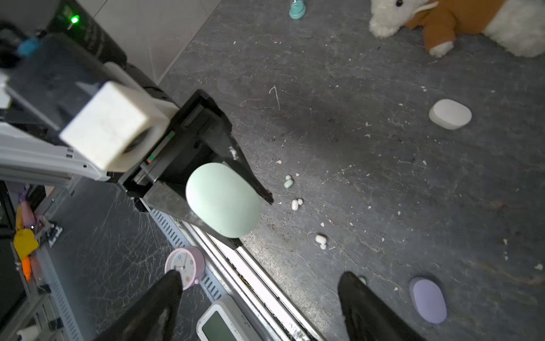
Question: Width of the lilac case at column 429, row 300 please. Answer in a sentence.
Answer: The lilac case at column 429, row 300 has a width of 1.9 in.

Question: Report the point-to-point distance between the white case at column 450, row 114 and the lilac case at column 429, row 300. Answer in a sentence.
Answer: distance from the white case at column 450, row 114 to the lilac case at column 429, row 300 is roughly 12.2 in

